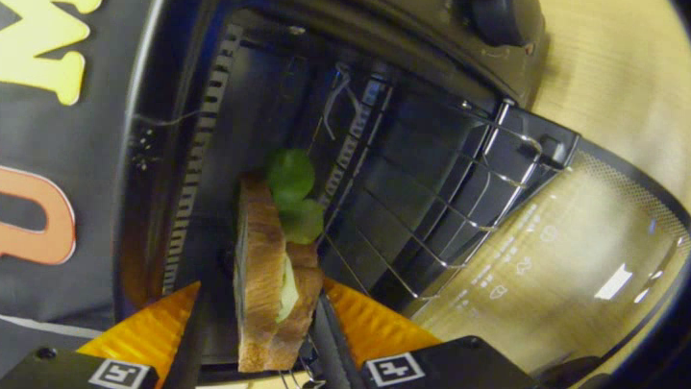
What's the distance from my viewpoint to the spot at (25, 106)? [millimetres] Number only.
129
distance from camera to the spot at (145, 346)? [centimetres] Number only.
7.3
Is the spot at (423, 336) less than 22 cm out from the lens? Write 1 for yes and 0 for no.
1
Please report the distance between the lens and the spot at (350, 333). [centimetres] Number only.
9.6
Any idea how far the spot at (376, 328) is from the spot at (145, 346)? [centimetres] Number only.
7.7
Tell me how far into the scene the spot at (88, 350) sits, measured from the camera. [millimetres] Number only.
60
